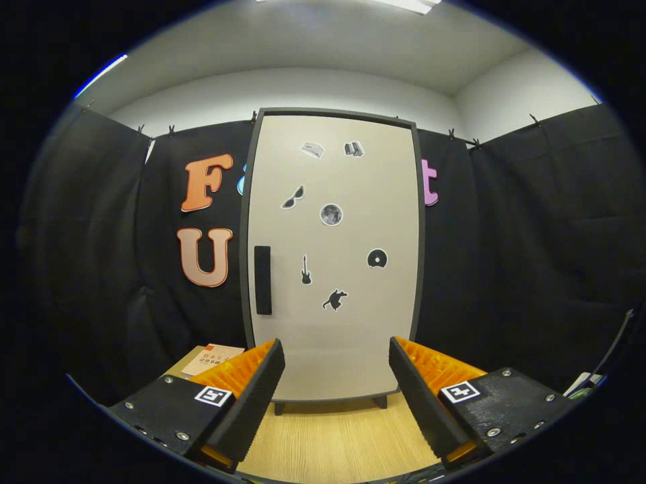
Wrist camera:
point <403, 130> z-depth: 0.38 m.
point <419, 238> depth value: 0.38 m.
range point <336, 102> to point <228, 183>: 0.80 m.
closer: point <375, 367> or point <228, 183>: Point <375, 367>.
